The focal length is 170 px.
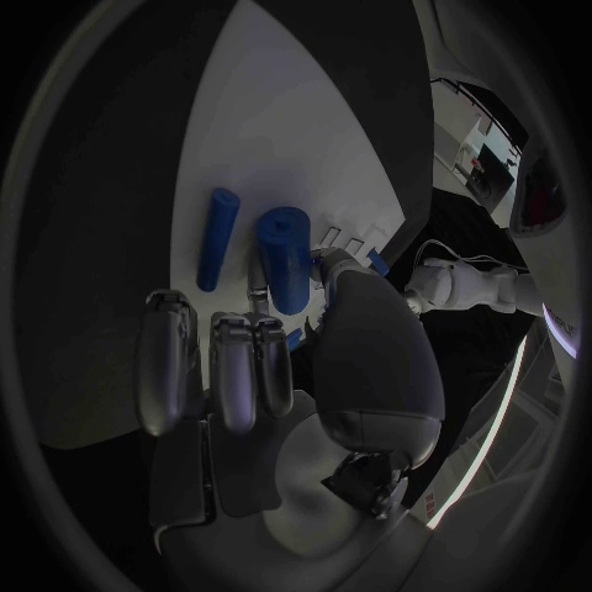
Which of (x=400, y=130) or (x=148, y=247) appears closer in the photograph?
(x=148, y=247)

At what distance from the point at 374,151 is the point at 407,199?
7.36 inches

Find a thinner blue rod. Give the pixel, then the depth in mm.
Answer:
(217, 239), 79 mm

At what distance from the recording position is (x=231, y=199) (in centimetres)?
7.1

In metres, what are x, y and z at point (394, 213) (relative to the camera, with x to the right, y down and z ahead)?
(0.174, -0.110, 0.239)

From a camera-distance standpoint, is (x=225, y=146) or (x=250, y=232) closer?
(x=225, y=146)

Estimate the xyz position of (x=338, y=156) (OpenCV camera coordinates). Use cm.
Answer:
(3.3, -7.7, 9.8)

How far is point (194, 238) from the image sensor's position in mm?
80

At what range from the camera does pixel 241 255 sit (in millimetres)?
110

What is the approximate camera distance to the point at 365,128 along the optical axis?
3.64 inches

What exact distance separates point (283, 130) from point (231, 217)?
0.044 meters

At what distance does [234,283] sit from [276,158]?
3.09 inches

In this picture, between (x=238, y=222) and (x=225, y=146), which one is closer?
(x=225, y=146)

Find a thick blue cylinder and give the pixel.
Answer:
(285, 255)

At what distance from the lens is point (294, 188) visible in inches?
3.83

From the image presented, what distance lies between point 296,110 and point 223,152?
39 millimetres

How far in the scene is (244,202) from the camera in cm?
8.5

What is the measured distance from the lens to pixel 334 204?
0.433ft

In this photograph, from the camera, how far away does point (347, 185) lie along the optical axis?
0.410ft
